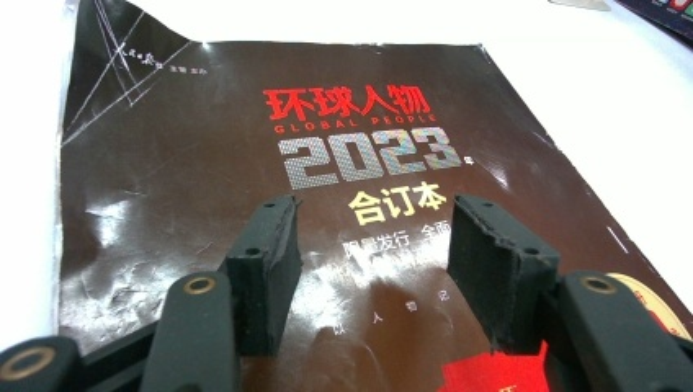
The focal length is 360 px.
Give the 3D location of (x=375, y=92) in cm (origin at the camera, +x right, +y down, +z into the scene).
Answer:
(1.3, -4.9, 16.6)

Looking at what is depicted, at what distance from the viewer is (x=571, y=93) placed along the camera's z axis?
223 millimetres

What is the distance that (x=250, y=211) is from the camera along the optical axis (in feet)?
0.38

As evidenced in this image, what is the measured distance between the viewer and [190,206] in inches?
4.38

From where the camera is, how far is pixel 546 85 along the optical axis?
0.22 metres

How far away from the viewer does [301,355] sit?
0.318 feet

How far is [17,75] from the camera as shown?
0.12 metres

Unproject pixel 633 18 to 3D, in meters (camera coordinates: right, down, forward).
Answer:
(0.279, -0.173, 0.342)

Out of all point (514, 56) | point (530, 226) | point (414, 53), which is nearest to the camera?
point (530, 226)

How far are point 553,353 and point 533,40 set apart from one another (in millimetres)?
253

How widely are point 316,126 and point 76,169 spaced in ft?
0.27

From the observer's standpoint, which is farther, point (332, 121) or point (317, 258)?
point (332, 121)

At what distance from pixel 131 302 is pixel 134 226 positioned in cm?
2.2

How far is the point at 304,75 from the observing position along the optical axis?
0.16 m

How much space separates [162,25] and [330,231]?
0.10 meters

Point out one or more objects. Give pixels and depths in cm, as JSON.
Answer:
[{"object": "dark magazine", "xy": [205, 172], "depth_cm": 11.9}]

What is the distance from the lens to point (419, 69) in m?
0.18

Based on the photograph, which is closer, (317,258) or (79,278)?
(79,278)
